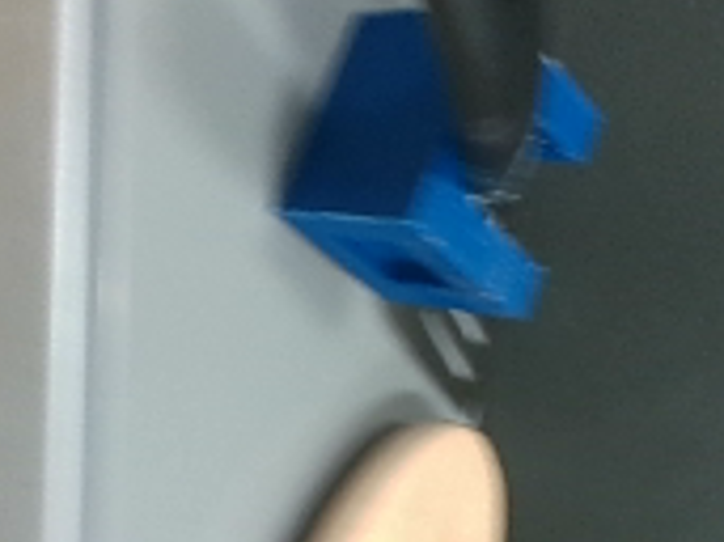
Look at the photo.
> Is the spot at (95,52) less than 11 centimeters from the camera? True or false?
false
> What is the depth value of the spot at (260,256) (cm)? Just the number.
27.0
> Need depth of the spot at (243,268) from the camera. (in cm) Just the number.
26.5
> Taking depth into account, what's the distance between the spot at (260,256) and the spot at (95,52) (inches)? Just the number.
2.6
